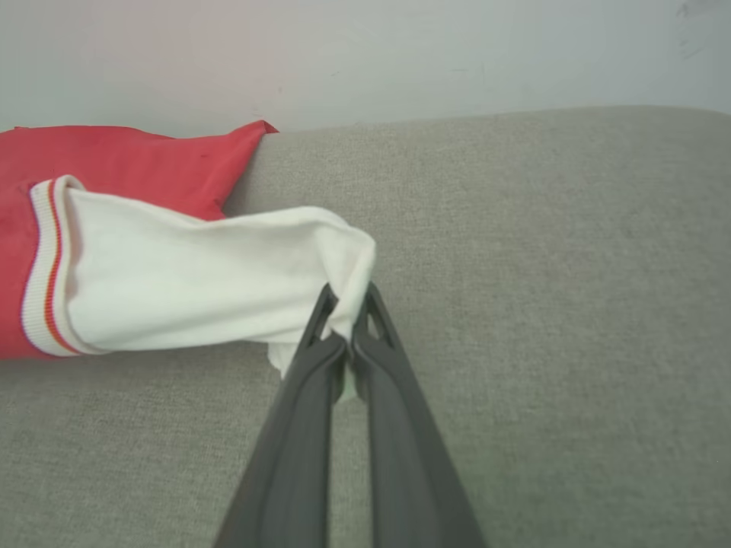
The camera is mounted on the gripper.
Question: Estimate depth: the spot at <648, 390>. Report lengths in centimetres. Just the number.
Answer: 15.3

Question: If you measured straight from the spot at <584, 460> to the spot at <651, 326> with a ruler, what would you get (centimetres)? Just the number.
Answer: 7.2

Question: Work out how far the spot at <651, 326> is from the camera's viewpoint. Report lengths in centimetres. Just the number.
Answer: 16.9

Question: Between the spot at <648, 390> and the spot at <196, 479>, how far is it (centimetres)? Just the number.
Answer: 18.4

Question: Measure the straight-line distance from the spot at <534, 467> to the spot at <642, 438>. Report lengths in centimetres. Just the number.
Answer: 4.4

